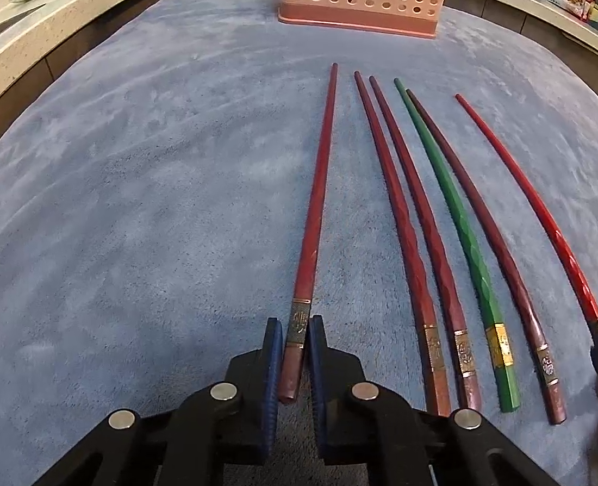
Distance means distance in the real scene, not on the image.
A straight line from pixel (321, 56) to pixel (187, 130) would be 139 millimetres long.
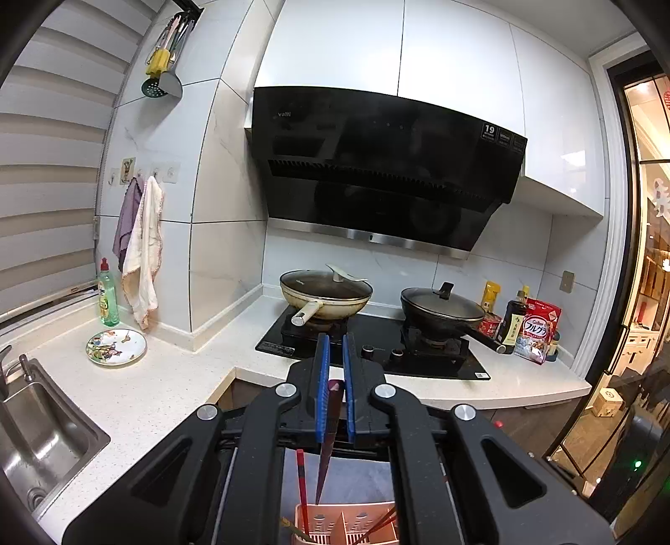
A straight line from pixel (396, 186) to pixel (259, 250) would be 635 millimetres long.
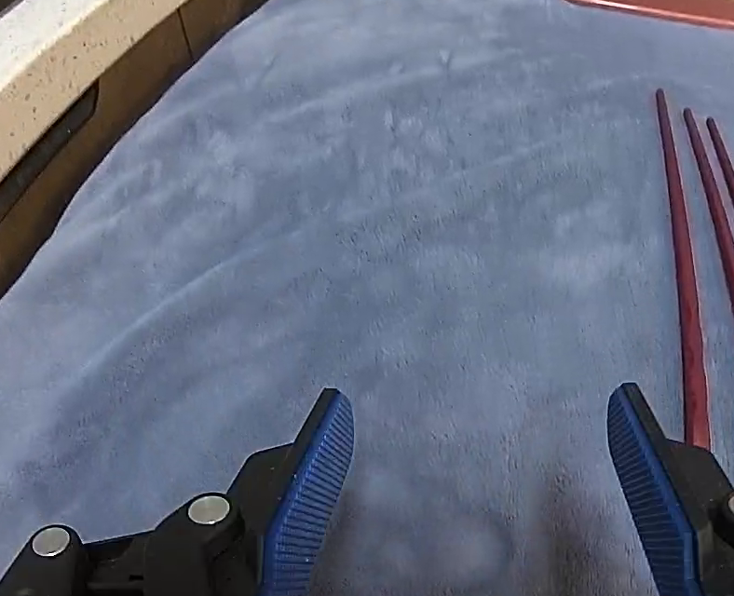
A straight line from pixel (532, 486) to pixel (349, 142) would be 172 millimetres long.
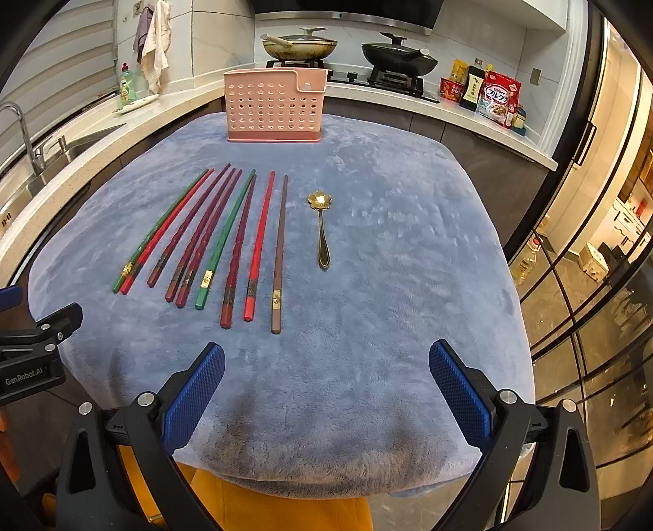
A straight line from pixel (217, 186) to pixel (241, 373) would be 261 millimetres long.
